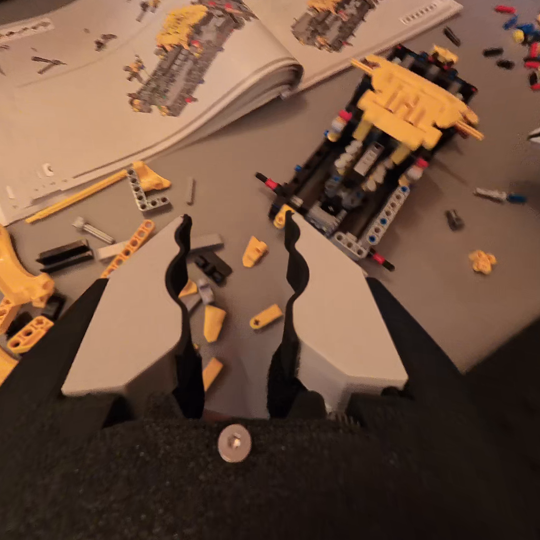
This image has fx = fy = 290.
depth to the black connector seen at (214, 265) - 203 mm
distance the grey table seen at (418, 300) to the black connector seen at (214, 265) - 156 mm
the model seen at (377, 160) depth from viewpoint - 220 mm
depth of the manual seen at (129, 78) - 230 mm
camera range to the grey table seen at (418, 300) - 234 mm
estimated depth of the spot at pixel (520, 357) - 222 mm
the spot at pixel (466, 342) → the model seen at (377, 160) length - 148 mm
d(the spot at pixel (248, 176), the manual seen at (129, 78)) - 142 mm
